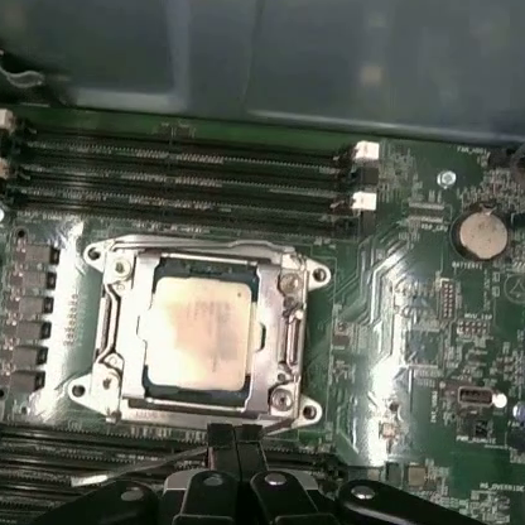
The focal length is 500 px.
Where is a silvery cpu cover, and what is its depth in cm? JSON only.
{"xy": [277, 324], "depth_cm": 20.0}
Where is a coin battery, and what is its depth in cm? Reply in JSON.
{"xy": [478, 234], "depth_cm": 20.5}
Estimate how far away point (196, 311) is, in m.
0.199
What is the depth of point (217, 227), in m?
0.210
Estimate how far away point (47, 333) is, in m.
0.205
